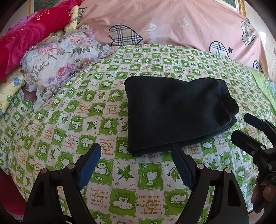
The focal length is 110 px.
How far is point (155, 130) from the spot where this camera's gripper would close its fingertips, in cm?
3.6

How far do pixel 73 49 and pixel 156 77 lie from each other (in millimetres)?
385

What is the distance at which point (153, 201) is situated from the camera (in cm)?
11.6

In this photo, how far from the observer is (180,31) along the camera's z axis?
14.56 inches

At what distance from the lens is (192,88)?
7.26 inches

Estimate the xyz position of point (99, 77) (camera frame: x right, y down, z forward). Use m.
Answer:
(-0.121, -0.128, 0.327)

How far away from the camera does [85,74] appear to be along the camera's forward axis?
34.1 centimetres

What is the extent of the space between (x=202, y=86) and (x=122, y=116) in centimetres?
18.7

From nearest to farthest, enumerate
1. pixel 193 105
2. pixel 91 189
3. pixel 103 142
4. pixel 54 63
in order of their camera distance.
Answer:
pixel 91 189 < pixel 193 105 < pixel 103 142 < pixel 54 63

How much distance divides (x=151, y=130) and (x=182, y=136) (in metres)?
0.05

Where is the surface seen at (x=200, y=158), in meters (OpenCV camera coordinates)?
(0.118, 0.078, 0.155)

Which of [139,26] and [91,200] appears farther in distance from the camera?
[139,26]

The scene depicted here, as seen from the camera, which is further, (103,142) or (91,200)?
(103,142)

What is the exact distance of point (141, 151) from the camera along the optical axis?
0.14 meters

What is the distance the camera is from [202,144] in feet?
0.57

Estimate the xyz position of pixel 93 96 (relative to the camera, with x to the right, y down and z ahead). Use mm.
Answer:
(-117, -54, 278)

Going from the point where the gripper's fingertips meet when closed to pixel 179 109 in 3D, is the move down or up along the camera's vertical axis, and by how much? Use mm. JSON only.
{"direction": "up", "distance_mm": 46}

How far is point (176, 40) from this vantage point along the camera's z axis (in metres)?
0.41

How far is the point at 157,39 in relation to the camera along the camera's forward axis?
0.42 meters

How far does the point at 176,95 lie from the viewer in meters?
0.18

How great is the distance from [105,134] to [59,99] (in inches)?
8.04

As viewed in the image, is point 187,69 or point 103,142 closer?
point 103,142

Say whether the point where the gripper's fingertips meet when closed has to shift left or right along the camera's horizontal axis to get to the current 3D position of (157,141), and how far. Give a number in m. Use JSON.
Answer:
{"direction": "right", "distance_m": 0.030}

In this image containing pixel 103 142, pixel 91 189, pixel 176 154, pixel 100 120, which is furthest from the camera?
pixel 100 120

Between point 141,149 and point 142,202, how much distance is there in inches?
3.33

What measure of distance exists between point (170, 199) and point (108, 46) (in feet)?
2.04

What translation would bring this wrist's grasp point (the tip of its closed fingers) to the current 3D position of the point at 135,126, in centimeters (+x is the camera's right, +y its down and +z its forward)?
(-0.1, -2.0, 2.2)
